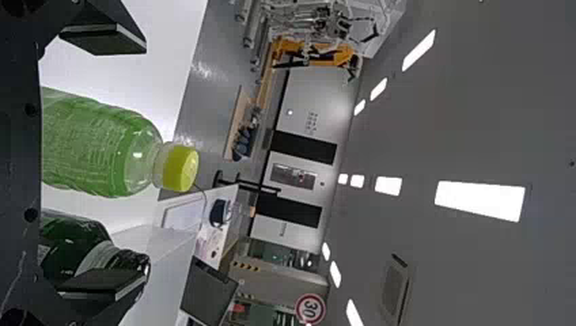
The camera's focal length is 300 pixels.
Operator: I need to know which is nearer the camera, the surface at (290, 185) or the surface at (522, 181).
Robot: The surface at (522, 181)
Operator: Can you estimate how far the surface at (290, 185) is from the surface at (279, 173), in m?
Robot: About 0.42m
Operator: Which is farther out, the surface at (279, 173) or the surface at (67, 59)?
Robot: The surface at (279, 173)
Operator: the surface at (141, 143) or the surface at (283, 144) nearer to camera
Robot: The surface at (141, 143)
